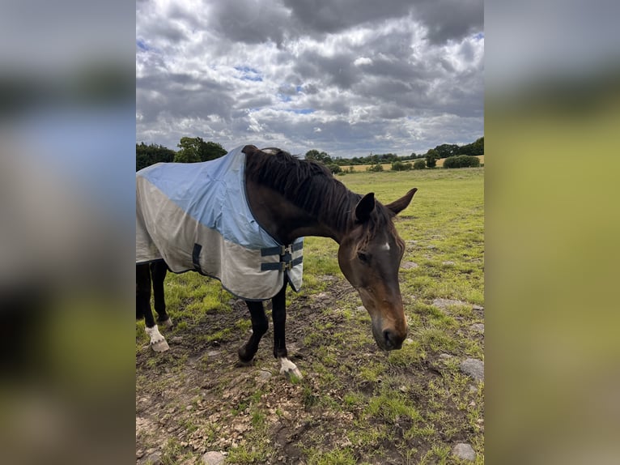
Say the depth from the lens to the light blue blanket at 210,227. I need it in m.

1.70 metres

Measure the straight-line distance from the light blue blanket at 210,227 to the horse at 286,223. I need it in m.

0.37 metres

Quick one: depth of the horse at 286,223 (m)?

1.70 metres

